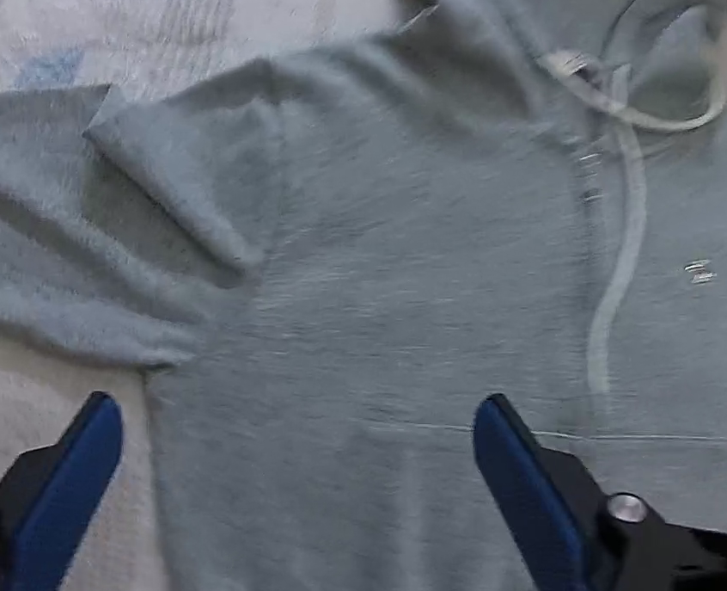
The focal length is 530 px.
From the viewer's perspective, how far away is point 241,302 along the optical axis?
27.1 cm

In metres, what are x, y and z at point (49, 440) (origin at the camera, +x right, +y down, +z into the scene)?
(-0.180, 0.088, 0.264)

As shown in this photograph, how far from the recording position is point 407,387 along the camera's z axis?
0.874 ft

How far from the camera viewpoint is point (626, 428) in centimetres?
26.3

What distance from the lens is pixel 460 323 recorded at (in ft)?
0.889

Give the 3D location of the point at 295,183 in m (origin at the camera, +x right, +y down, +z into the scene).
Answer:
(-0.036, -0.060, 0.280)

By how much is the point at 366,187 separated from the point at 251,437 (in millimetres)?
144

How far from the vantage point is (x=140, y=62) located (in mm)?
292

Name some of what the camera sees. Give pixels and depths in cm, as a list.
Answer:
- grey zip hoodie [430,261]: 27.5 cm

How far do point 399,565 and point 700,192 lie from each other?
280 millimetres

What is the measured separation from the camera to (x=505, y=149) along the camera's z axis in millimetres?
285

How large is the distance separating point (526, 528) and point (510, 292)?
19.5cm

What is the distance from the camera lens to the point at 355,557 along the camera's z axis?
253 mm

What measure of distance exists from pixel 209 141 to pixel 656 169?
0.874ft

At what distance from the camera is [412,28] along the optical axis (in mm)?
293
